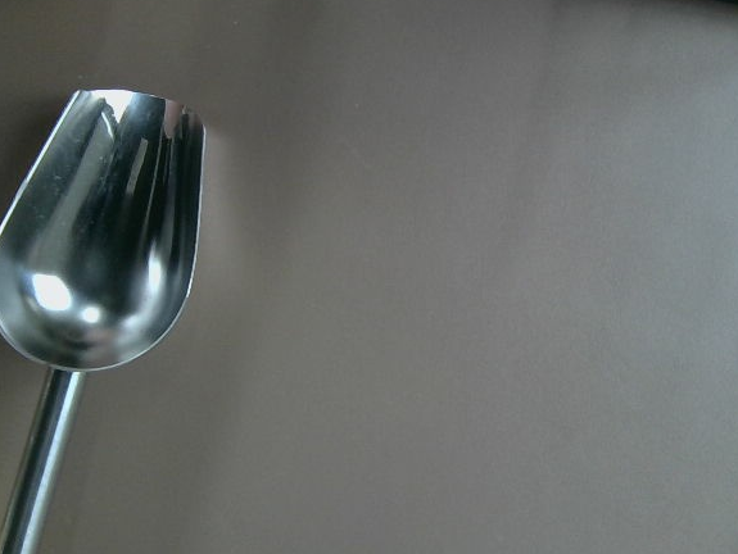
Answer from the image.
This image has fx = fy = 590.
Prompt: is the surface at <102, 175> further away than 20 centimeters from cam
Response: Yep

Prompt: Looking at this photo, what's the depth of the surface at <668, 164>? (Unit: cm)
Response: 33.6 centimeters

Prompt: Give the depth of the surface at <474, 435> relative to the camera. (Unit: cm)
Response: 34.2 centimeters

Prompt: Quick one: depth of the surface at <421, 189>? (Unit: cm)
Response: 33.1 centimeters

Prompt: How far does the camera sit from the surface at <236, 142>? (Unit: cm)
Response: 32.5 centimeters

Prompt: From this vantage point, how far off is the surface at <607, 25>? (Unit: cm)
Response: 33.0 centimeters

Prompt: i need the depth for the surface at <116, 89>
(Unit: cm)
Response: 32.0 centimeters

